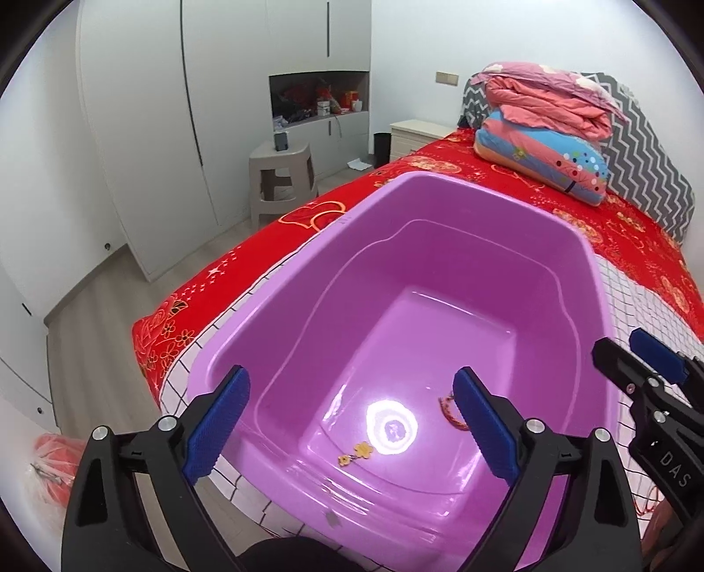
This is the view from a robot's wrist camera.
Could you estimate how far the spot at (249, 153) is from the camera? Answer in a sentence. The scene depth at the spot at (249, 153) is 1.3 m.
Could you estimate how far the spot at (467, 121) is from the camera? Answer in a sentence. The scene depth at the spot at (467, 121) is 1.4 m.
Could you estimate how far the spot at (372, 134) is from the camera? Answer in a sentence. The scene depth at the spot at (372, 134) is 2.1 m.
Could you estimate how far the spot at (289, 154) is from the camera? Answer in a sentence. The scene depth at the spot at (289, 154) is 1.1 m.
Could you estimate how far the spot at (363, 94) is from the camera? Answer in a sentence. The scene depth at the spot at (363, 94) is 1.8 m.
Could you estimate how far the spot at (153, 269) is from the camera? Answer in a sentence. The scene depth at the spot at (153, 269) is 1.2 m.
